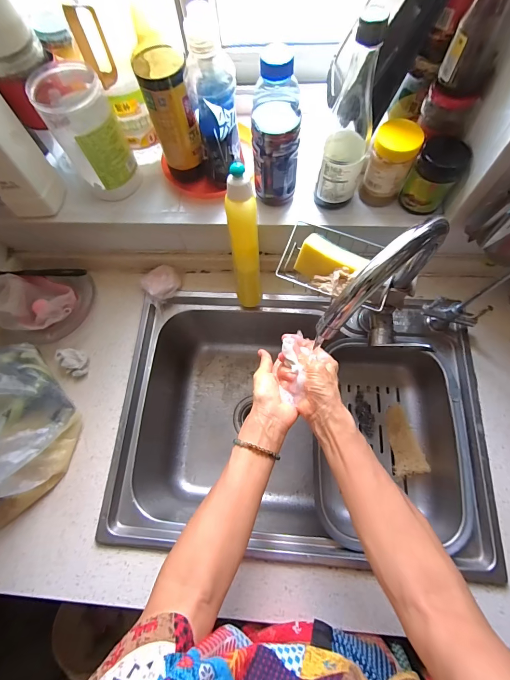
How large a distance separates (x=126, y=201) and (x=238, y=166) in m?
0.274

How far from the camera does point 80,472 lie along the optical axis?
21.62 inches

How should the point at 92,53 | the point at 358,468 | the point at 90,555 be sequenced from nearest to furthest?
1. the point at 358,468
2. the point at 92,53
3. the point at 90,555

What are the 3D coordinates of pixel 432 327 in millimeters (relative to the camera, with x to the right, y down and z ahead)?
(334, -24, 597)

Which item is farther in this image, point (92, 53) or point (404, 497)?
point (92, 53)

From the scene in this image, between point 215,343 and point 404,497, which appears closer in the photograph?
point 404,497

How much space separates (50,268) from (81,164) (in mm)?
206

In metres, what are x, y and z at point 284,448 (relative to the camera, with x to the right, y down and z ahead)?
(0.070, 0.256, 0.749)

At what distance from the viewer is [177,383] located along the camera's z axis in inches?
30.16

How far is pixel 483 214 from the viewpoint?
465 millimetres

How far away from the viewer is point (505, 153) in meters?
0.395

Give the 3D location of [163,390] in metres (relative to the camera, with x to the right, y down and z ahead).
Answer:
(-0.210, 0.116, 0.729)

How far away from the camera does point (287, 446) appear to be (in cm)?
75.0

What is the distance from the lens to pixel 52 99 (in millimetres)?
480

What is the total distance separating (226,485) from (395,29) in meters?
0.587

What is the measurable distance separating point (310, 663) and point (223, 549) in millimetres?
132

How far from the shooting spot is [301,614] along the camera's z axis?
1.523 feet

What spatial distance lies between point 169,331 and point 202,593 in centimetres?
52.5

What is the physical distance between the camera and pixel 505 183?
0.425 m

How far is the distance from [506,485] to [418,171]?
20.11 inches

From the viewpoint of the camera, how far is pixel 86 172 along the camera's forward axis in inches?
21.05

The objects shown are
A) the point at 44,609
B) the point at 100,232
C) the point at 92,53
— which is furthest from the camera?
the point at 44,609

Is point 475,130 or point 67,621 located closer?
point 475,130
